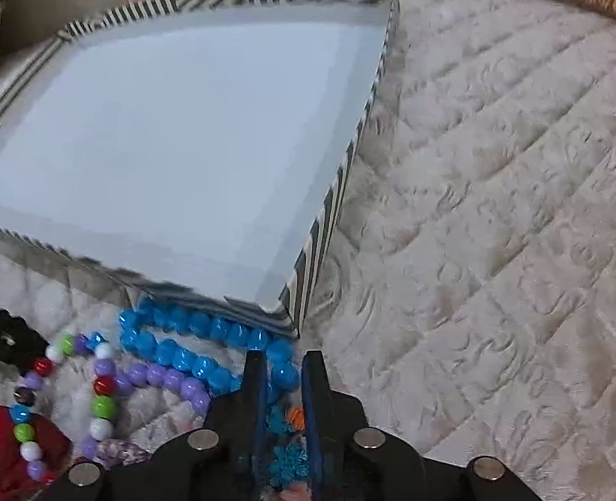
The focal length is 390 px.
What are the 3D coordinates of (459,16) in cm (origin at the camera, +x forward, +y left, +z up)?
(23.6, -11.7, 17.5)

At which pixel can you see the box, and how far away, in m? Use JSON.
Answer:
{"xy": [169, 145], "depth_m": 0.206}

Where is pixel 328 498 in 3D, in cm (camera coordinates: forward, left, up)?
(6.4, -0.5, -4.8)

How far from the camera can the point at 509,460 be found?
10.9cm

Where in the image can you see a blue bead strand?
(179, 354)

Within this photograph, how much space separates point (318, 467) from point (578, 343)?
118mm

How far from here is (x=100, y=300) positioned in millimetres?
169

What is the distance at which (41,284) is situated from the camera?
0.599ft

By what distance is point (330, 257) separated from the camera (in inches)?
6.26

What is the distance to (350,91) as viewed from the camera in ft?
0.660

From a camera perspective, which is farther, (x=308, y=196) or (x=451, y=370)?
(x=308, y=196)

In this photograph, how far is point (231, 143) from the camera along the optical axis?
197mm

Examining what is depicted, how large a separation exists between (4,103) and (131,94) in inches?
5.96

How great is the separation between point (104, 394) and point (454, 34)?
0.291 metres

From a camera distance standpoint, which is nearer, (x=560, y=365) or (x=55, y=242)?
(x=560, y=365)

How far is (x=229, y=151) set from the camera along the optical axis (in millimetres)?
194

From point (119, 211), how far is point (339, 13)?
7.73 inches

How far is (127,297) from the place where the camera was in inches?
6.58

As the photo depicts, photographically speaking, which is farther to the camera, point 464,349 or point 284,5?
point 284,5
